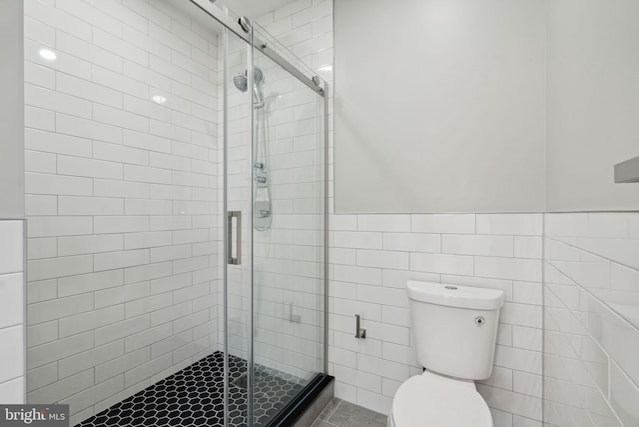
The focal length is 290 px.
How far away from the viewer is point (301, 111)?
1642 millimetres

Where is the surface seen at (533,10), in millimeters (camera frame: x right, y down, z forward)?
(985, -932, 1325)

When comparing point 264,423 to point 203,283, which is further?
point 203,283

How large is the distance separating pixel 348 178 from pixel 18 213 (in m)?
1.45

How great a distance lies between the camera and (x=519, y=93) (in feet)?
4.46

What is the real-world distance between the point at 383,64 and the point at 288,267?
4.20 ft

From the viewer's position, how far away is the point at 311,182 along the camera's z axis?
1721 mm

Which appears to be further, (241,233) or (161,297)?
(161,297)

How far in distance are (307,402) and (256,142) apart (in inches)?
55.2

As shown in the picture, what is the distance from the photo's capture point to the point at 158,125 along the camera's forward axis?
6.60ft

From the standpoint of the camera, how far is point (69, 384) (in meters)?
1.55

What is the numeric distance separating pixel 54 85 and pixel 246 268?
140cm

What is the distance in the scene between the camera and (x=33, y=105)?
1.43m

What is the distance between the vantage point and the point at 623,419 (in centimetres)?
53

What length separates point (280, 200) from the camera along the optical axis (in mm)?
1477

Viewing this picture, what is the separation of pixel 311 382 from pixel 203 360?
1037 millimetres

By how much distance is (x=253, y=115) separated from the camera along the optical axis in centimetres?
129

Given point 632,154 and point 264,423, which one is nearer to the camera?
point 632,154

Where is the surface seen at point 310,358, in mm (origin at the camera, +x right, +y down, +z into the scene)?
(-57, 866, 1724)

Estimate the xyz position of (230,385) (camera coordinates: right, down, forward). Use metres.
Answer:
(-0.38, 0.72, 1.21)

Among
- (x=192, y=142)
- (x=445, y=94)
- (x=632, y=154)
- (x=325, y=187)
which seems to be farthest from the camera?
(x=192, y=142)

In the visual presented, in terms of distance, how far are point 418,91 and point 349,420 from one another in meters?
1.87

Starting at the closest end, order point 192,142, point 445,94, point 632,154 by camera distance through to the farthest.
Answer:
point 632,154 < point 445,94 < point 192,142
